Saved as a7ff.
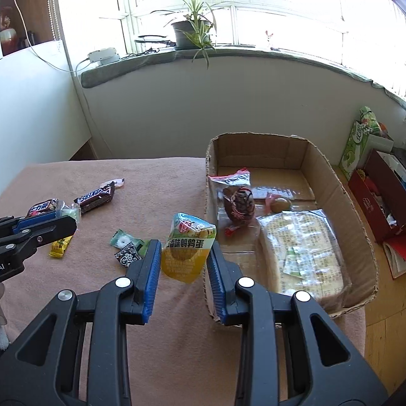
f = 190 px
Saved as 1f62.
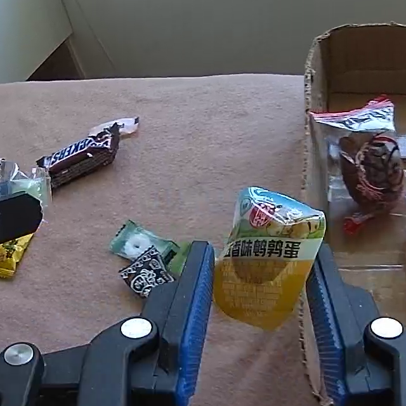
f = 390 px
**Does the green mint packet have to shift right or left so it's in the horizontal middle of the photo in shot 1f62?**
Right.

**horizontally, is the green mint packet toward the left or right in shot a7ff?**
Left.

